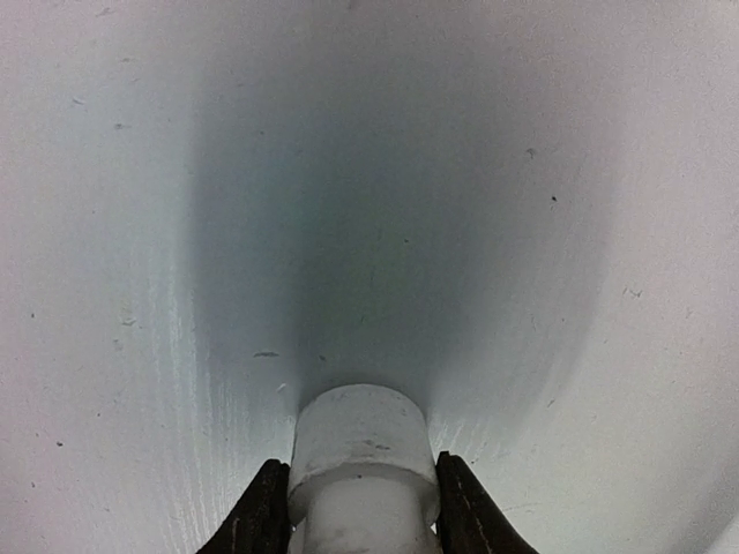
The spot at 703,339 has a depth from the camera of 10.3 cm.
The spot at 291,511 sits 7.7 cm from the camera.
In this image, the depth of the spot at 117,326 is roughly 10.2 cm.
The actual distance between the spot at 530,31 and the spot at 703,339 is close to 11.7 cm.
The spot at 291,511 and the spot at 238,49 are 10.8 cm apart.
